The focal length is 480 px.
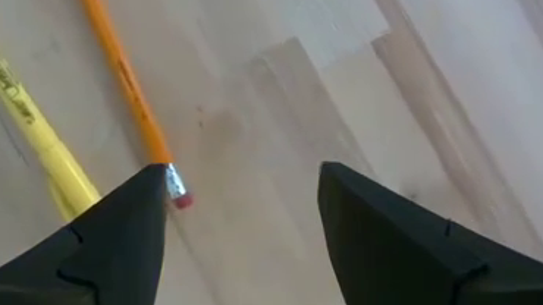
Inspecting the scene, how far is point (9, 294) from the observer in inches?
1.32

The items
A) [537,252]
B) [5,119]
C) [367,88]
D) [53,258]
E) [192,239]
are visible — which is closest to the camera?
[53,258]

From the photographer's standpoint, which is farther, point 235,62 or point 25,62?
point 235,62

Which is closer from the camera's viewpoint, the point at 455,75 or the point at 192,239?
the point at 192,239

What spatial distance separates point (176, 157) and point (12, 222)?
0.07 m

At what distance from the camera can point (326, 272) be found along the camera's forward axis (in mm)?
224

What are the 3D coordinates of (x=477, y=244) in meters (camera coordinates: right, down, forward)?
(0.030, 0.013, 0.076)

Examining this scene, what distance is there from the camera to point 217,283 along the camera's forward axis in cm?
21.0

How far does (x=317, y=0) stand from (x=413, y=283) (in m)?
0.17

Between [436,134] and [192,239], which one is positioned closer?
[192,239]

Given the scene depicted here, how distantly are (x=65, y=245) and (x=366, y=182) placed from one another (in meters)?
0.06

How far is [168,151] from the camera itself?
0.661ft

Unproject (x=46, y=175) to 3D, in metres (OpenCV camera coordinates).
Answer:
(-0.092, 0.010, 0.187)

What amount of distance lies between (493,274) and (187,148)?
0.501 ft

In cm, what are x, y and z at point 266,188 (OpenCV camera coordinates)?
(-0.3, 1.5, 21.5)

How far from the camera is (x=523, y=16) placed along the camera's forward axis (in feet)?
0.82

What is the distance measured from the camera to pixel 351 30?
0.23m

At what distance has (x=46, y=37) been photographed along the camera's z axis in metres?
0.18

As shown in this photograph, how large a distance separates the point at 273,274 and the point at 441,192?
89mm

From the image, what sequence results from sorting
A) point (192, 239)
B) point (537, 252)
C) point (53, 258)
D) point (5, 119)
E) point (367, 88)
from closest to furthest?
point (53, 258), point (5, 119), point (192, 239), point (367, 88), point (537, 252)

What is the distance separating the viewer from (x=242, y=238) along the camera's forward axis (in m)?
0.21

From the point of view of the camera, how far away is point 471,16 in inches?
9.56

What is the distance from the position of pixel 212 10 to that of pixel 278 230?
102 millimetres
